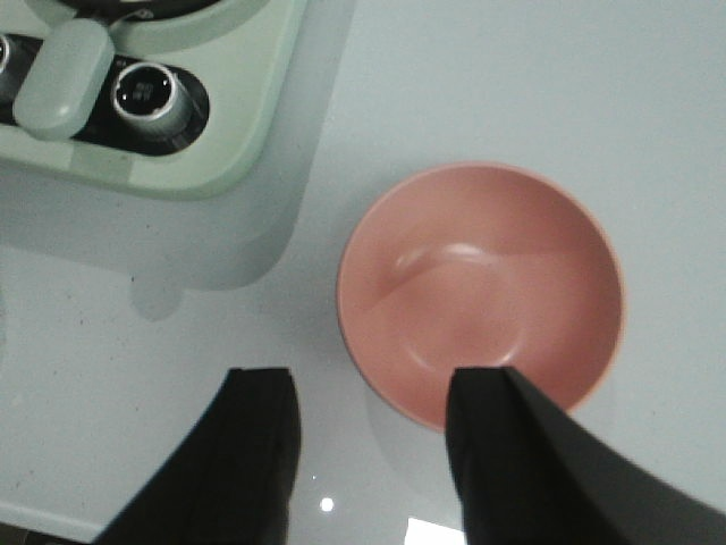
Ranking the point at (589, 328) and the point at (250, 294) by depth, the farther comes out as the point at (250, 294).
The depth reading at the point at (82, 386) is 12.1 inches.
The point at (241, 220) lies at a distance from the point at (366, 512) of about 6.9 inches.
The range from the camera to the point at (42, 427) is 11.9 inches.
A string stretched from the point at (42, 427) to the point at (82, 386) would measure 1.1 inches.
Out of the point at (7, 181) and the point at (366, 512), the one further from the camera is the point at (7, 181).
